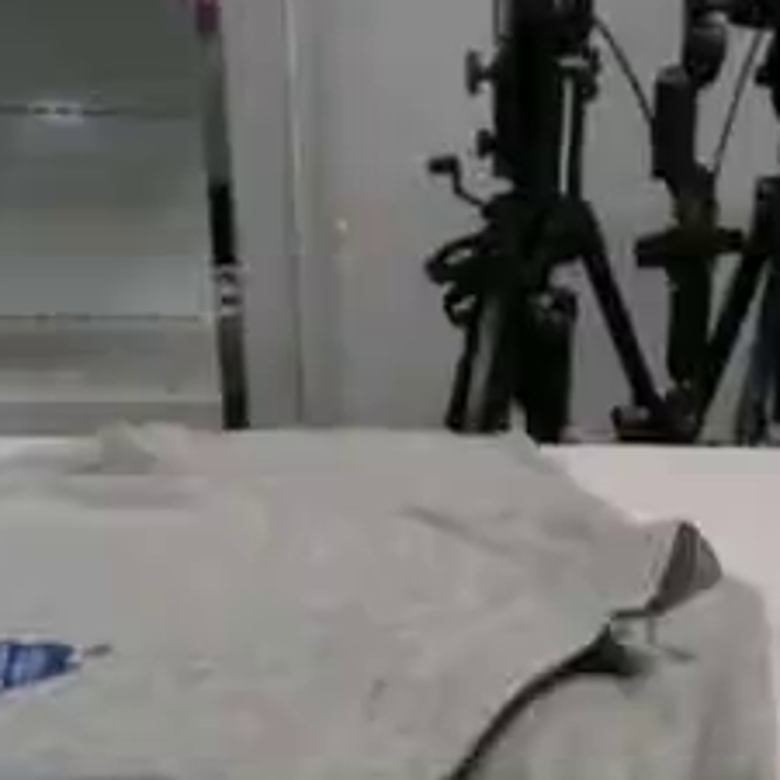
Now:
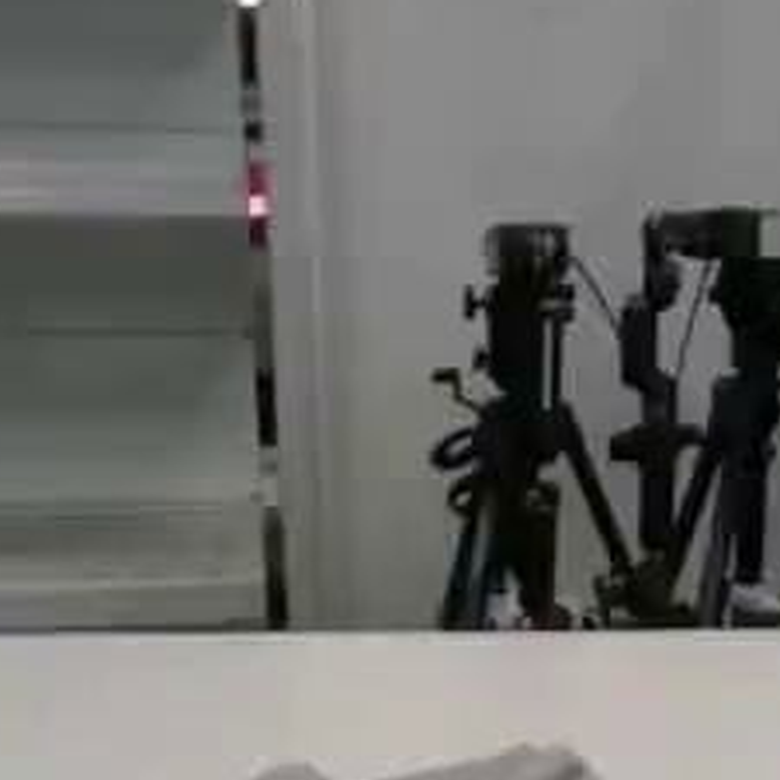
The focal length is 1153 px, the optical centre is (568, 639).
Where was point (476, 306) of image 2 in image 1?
[482, 78]
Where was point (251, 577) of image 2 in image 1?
[209, 397]
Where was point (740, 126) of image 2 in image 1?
out of view
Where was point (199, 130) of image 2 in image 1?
out of view
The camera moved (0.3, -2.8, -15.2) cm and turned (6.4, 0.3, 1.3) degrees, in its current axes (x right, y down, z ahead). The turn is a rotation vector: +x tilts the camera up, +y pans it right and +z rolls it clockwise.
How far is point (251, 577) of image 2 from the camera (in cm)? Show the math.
Match in image 1: (209, 397)
Lens distortion: small
Without the rotation = (209, 397) rotated by (-6.4, -0.3, -1.3) degrees = (204, 537)
Disparity in x = 204 − 251 = -47 px
Pixels from centre = 204 − 568 = -364 px
Depth = (focal length × move right − pixels from centre × move ahead) / disparity = (1153 × 0.3 − (-364) × (-15.2)) / (-47) = (345.9 − 5532.8) / (-47) = -5186.9 / (-47) = 110.4 cm
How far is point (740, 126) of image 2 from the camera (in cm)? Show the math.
Match in image 1: out of view, so can't triangulate
Depth ≈ 161.3 cm
